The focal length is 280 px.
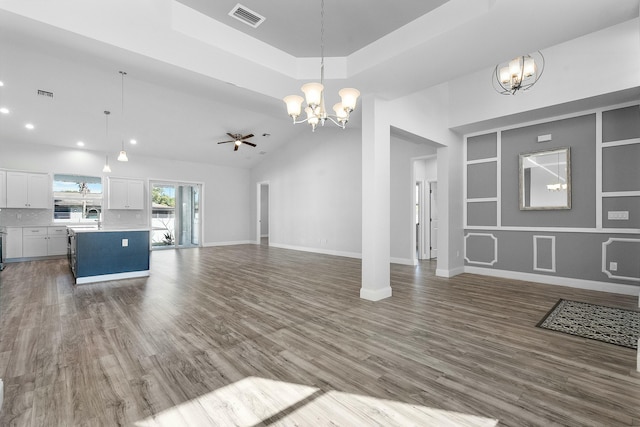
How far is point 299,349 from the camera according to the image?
2.41 meters

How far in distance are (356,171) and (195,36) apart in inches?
199

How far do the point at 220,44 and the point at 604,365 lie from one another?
4575mm

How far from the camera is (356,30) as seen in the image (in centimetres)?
315

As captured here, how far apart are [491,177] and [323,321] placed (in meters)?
4.36

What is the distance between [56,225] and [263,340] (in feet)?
26.0

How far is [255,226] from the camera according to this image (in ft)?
36.2

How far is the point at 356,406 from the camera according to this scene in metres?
1.70

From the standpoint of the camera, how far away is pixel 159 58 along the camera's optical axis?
2.83 metres

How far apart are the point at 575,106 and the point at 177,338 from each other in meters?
6.06

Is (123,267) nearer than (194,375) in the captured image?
No

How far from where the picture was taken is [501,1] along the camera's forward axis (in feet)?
7.33

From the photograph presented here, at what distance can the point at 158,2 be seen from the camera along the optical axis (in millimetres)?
2725

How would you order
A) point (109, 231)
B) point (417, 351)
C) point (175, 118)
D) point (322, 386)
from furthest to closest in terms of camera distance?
point (175, 118) > point (109, 231) > point (417, 351) > point (322, 386)

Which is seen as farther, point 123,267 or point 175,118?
point 175,118

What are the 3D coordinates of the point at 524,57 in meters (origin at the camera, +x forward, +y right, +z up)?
(3.71, 2.66, 2.03)

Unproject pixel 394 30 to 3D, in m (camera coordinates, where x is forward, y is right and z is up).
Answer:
(3.08, 0.80, 1.98)

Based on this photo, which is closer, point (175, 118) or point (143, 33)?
point (143, 33)

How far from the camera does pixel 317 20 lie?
3.05 m

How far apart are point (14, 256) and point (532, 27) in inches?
410

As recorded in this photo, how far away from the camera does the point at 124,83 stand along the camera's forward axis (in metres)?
5.45

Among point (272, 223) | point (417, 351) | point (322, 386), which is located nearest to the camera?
point (322, 386)

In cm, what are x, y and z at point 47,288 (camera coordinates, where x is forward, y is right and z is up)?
(443, -424, -117)
